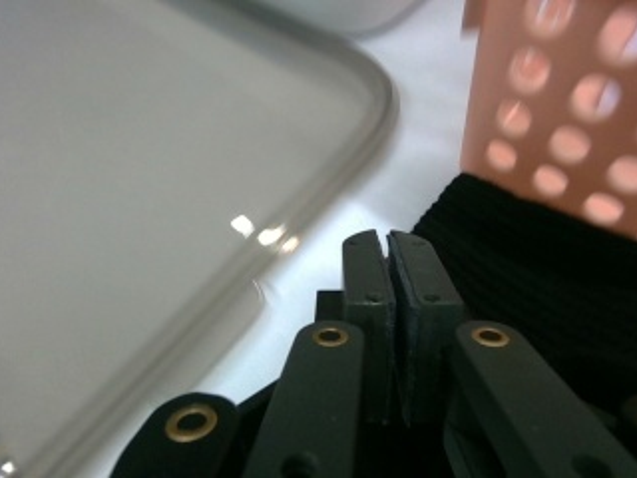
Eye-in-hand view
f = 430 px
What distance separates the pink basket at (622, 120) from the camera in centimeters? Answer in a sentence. It's roughly 9 cm from the lens.
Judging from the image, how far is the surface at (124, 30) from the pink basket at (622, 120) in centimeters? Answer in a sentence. That's roughly 21 cm.
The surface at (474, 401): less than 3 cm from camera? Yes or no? no
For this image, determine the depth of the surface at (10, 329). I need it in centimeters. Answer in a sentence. Its depth is about 14 cm.
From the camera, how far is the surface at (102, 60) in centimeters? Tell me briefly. Maybe 20 cm.
